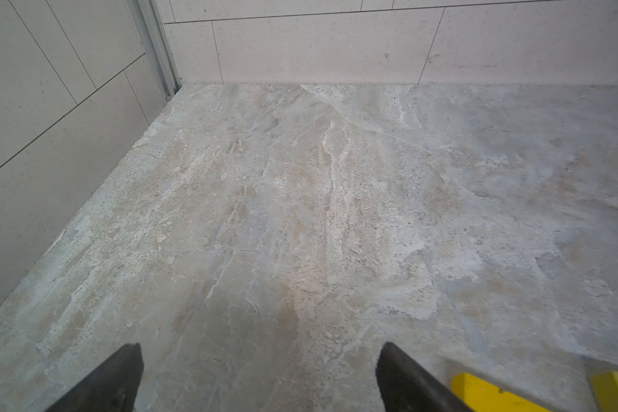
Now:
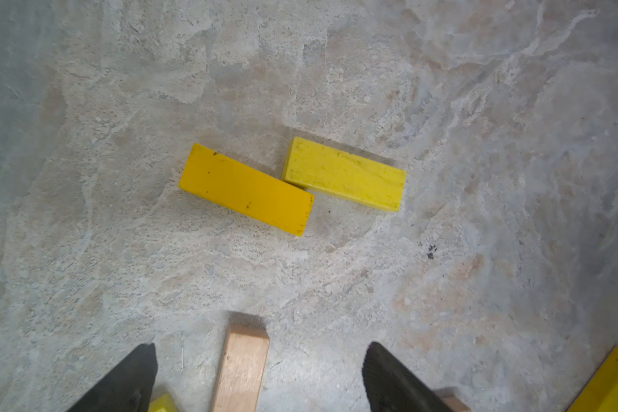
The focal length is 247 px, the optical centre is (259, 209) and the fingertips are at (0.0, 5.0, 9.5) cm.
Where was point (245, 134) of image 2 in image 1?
[512, 361]
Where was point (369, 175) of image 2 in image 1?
out of view
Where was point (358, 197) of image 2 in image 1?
out of view
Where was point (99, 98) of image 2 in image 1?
[328, 313]
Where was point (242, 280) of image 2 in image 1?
out of view
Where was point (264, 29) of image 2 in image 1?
[480, 246]
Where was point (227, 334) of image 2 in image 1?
out of view
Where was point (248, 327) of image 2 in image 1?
out of view
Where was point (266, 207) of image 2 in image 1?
out of view
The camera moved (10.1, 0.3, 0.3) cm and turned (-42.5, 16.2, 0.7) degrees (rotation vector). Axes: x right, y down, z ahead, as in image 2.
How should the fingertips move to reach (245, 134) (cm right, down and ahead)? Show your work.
Match in image 1: (512, 361)
Lens distortion: small
Corrected for the turn = (512, 361) rotated by (42.5, -16.2, -0.7) degrees = (380, 151)
Parallax in x = 380 - 245 = 135 px
Pixels from centre = 380 - 259 = 121 px
Depth = (focal length × move right - pixels from centre × move ahead) / parallax = (247 × 10.1 - 121 × 0.3) / 135 = (2494.7 - 36.3) / 135 = 2458.4 / 135 = 18.2 cm
Right of the camera ≈ -1.0 cm
Down from the camera ≈ -5.2 cm
From the fingertips = (right, down, depth) - fingertips = (-1.0, -5.2, 18.2) - (0.0, 5.0, 9.5) = (-1.0, -10.2, 8.7) cm
Between the fingers? no
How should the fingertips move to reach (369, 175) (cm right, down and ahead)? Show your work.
Match in image 1: out of view, so can't triangulate
Estimated depth ≈ 17.3 cm
Right of the camera ≈ 7.7 cm
Down from the camera ≈ -2.2 cm
From the fingertips = (right, down, depth) - fingertips = (7.7, -2.2, 17.3) - (0.0, 5.0, 9.5) = (7.7, -7.2, 7.8) cm
Between the fingers? no
